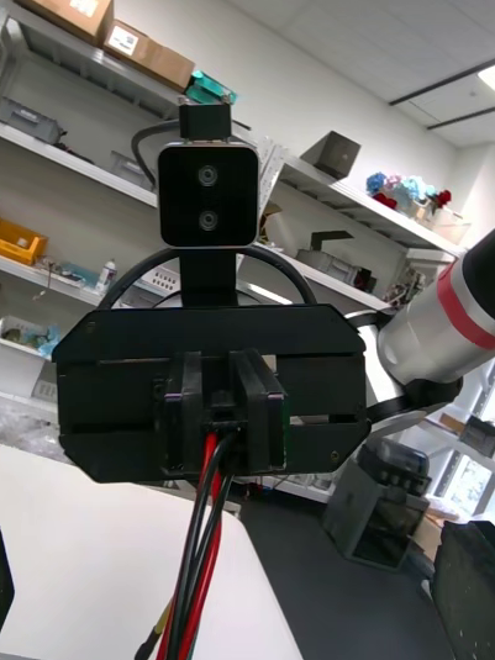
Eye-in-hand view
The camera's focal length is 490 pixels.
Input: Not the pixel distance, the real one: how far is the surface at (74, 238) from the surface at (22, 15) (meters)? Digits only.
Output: 1.11
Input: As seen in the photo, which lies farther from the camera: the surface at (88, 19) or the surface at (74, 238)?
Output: surface at (74, 238)
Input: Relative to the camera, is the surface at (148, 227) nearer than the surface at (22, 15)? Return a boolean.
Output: false
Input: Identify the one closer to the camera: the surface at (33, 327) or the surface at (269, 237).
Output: surface at (33, 327)
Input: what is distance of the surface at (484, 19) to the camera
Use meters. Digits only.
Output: 2.41
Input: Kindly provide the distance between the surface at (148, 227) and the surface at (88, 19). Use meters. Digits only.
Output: 1.12
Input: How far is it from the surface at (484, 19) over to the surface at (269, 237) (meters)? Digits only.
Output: 1.59
